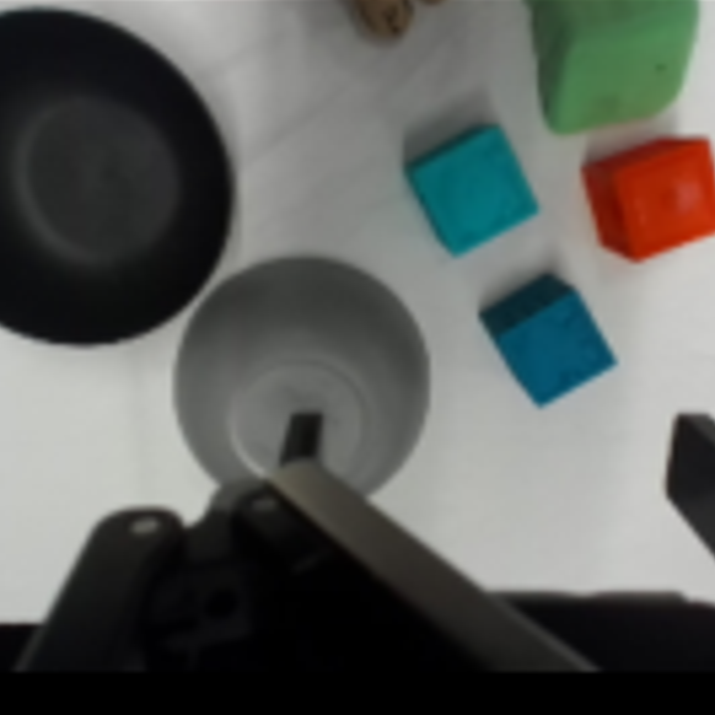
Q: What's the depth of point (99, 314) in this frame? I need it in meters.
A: Relative to the camera, point (99, 314) sits at a depth of 0.396 meters.
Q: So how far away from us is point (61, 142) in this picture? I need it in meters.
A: In this image, the depth of point (61, 142) is roughly 0.394 meters.
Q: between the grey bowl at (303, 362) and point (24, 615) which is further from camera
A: Ranking the grey bowl at (303, 362) and point (24, 615) by depth, the farther comes out as point (24, 615).
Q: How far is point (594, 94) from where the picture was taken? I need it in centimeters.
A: Point (594, 94) sits 37.0 centimeters from the camera.
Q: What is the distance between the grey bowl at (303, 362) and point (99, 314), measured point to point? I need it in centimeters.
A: The estimated distance from point (99, 314) to the grey bowl at (303, 362) is 12.8 centimeters.
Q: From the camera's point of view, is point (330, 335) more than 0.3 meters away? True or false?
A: True
